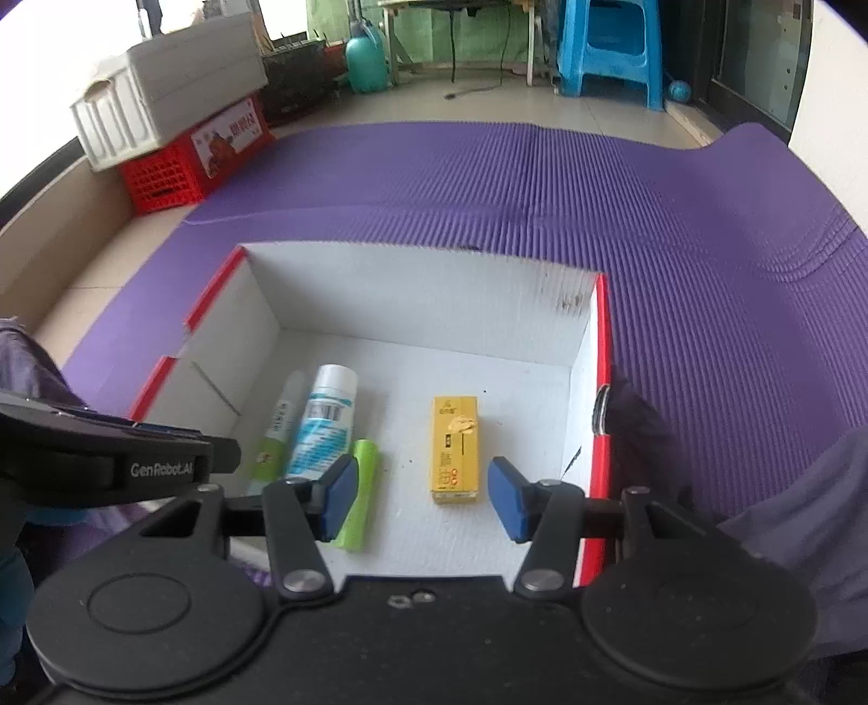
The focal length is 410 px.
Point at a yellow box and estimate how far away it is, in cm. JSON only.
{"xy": [456, 420], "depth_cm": 27.3}
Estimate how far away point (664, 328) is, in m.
0.364
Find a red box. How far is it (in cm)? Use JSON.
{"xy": [182, 172], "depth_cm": 64.2}
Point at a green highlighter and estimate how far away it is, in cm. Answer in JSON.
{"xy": [351, 539], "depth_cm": 24.8}
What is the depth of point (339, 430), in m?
0.285
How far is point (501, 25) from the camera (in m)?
1.057
